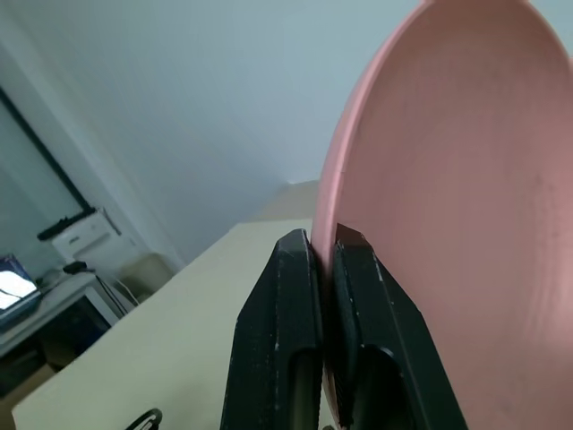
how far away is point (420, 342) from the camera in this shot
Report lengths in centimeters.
Estimated at 6.2 cm.

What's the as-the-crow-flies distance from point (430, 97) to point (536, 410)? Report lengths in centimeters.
About 13.1 cm apart.

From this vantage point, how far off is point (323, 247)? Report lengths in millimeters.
78 mm or so.

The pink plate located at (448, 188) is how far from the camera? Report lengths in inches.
I'd estimate 5.3 in.

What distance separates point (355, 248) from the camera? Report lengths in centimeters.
About 7.5 cm.

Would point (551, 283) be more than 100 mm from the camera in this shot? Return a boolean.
True

